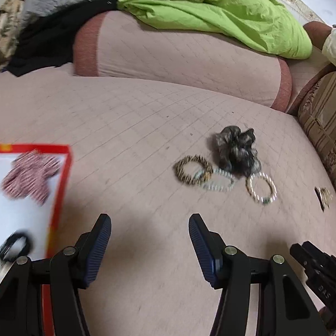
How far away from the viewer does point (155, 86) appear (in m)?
0.421

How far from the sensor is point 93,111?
0.313m

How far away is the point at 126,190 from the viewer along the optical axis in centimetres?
22.9

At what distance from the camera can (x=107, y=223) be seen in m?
0.105

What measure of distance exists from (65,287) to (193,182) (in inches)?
9.01

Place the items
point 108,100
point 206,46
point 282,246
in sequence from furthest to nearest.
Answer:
1. point 206,46
2. point 108,100
3. point 282,246

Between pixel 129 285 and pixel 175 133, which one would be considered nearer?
pixel 129 285

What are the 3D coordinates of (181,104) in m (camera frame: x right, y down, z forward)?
(0.033, -0.148, 0.381)

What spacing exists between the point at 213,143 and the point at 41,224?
1.047ft

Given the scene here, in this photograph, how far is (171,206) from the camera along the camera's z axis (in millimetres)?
230

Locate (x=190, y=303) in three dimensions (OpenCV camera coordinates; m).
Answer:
(0.032, 0.160, 0.154)

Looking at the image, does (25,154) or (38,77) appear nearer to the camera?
(25,154)

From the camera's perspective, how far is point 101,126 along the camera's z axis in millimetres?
290

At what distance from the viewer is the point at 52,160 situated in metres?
0.188

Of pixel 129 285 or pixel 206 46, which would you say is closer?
pixel 129 285

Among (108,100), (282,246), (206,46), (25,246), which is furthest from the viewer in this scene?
(206,46)

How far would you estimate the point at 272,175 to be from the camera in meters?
0.308

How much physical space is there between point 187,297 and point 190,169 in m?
0.191

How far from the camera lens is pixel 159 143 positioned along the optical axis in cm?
29.3

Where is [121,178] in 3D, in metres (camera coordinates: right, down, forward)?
(-0.067, 0.015, 0.238)

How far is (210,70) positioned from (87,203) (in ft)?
1.597

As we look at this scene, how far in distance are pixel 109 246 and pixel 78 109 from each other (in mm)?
284
